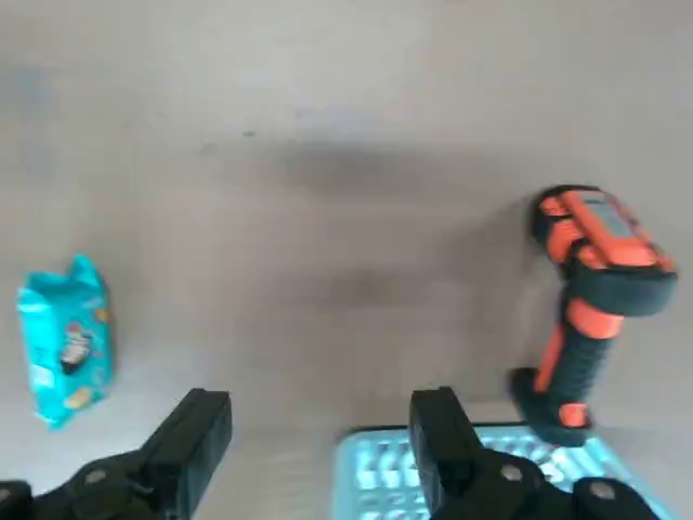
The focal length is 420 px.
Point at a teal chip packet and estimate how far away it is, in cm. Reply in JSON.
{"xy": [63, 308], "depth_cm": 29.6}
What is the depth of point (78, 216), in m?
0.314
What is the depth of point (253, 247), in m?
0.331
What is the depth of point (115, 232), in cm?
32.1
